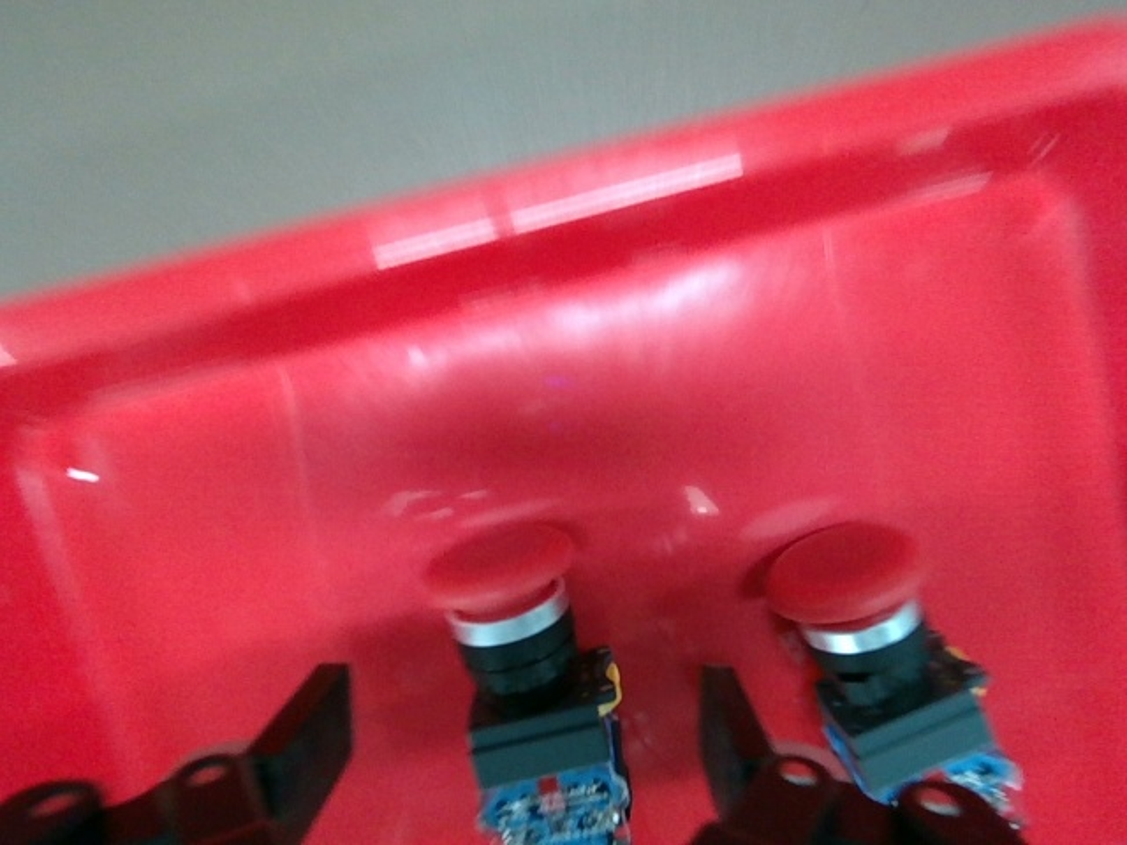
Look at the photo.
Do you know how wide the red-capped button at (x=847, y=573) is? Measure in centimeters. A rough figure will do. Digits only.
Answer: 4
